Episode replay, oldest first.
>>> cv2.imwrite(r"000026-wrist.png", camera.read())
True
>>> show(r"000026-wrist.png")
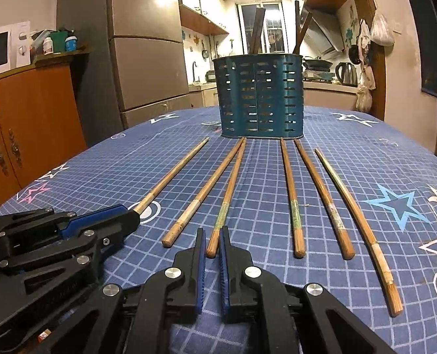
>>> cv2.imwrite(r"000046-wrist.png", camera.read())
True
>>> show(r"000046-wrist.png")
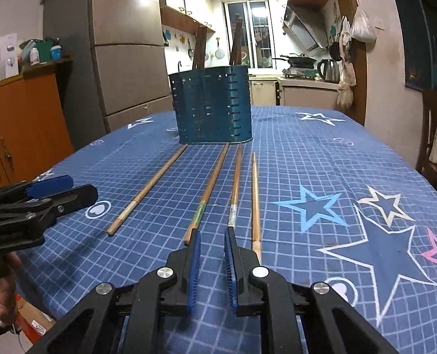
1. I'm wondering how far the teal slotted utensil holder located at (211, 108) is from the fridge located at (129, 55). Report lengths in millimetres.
821 millimetres
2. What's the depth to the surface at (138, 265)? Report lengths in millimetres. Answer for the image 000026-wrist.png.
114 millimetres
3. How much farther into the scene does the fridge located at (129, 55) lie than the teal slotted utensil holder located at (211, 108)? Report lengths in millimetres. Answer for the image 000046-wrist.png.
484 millimetres
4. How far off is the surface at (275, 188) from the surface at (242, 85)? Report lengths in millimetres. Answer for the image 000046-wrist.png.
197 millimetres
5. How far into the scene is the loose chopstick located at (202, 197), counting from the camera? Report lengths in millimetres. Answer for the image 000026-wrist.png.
173 millimetres
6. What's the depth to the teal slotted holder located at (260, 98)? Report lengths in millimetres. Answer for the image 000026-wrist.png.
294 millimetres
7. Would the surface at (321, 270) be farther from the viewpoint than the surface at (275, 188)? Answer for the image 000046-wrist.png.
No
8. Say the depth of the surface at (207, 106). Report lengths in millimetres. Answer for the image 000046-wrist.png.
335 millimetres
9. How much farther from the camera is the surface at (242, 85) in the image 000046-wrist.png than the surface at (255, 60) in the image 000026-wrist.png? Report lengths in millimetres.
51 millimetres
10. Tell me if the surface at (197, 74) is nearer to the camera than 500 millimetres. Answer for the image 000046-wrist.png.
Yes
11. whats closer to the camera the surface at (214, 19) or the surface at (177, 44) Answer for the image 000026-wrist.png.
The surface at (177, 44)
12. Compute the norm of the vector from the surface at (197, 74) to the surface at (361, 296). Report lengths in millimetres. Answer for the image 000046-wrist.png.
357 millimetres
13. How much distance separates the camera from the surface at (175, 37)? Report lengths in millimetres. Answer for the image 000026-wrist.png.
969 millimetres
